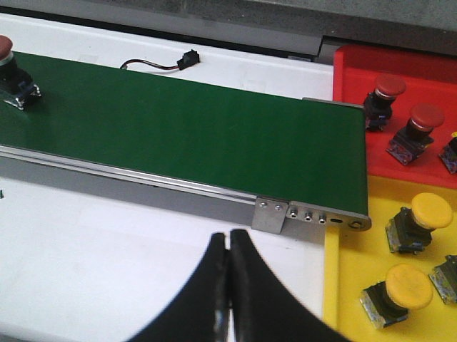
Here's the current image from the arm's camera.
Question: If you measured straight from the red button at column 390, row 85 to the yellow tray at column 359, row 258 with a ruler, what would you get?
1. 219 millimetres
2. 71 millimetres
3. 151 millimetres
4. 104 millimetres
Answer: 1. 219 millimetres

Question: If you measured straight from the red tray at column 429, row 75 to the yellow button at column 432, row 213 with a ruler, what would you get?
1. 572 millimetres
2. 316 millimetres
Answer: 2. 316 millimetres

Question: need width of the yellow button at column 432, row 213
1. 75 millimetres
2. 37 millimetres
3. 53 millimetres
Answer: 2. 37 millimetres

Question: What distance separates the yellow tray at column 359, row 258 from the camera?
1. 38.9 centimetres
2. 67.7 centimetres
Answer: 1. 38.9 centimetres

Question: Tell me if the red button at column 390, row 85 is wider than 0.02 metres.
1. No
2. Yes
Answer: 2. Yes

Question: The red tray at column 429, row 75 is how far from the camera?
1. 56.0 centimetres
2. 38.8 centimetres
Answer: 1. 56.0 centimetres

